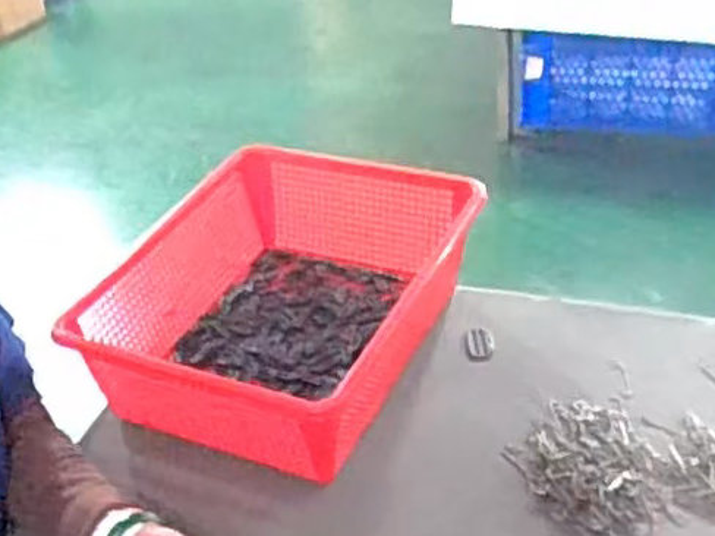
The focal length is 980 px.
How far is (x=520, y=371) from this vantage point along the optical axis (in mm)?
980

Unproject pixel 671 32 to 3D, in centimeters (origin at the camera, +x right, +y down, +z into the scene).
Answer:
(75.0, -56.2, 237.7)

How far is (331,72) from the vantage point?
275.0cm

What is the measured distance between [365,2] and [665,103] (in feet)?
2.747

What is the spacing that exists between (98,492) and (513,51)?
1.956 m

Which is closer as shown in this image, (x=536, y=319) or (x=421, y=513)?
(x=421, y=513)

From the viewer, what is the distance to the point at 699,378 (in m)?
0.953

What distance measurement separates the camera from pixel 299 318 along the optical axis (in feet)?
3.487

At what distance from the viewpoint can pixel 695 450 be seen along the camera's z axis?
87.5 centimetres

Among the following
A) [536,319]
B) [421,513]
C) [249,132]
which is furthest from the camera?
[249,132]

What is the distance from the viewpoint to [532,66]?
250.1cm

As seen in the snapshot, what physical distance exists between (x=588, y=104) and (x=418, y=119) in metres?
0.453

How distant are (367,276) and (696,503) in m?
0.434

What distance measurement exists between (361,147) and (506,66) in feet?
1.539

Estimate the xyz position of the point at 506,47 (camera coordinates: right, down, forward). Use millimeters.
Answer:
(377, -559, 2503)

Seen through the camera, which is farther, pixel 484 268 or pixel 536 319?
pixel 484 268

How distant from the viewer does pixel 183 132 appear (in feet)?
8.877

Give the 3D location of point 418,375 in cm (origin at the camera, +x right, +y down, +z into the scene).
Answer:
(6.0, 10.7, 97.7)

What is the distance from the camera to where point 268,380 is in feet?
3.223

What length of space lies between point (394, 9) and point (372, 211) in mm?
1649

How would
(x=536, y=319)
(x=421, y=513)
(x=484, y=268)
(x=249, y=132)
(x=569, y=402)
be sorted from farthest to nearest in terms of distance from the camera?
(x=249, y=132) > (x=484, y=268) > (x=536, y=319) > (x=569, y=402) > (x=421, y=513)

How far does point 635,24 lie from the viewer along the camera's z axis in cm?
241.7

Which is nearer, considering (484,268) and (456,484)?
(456,484)
